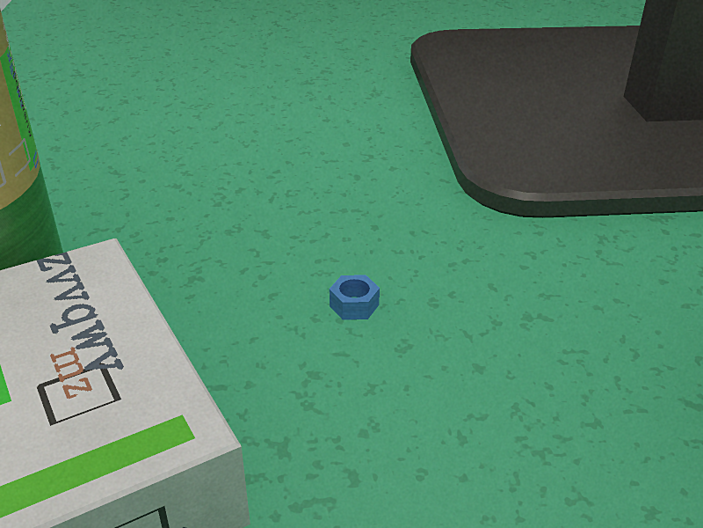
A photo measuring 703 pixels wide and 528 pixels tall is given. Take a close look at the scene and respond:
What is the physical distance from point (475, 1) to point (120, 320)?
360 mm

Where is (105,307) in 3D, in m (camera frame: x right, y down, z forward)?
(-0.059, 0.010, 0.184)

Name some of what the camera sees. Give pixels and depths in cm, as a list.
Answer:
- nut [354, 290]: 23.0 cm

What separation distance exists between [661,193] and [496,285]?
0.075m

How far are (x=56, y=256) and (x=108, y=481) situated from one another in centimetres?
7.9

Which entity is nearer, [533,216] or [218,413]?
[218,413]

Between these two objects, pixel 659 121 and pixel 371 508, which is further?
pixel 659 121

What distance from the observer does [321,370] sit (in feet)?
0.674

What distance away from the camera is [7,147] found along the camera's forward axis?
0.631ft

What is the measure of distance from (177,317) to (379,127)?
14.1 centimetres

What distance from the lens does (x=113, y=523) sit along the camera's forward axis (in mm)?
144

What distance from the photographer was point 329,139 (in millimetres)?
316

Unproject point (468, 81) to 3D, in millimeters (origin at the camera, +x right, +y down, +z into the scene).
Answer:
(52, -81, 341)

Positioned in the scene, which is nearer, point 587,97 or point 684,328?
point 684,328

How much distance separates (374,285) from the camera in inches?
8.85

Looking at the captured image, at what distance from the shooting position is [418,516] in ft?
0.554

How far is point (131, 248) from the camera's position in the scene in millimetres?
251

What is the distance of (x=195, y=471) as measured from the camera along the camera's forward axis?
0.485ft
